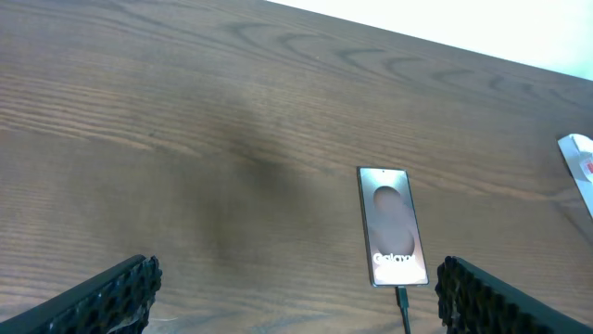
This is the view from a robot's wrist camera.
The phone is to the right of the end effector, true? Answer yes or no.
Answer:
yes
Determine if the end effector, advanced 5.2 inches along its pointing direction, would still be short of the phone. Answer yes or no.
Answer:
yes
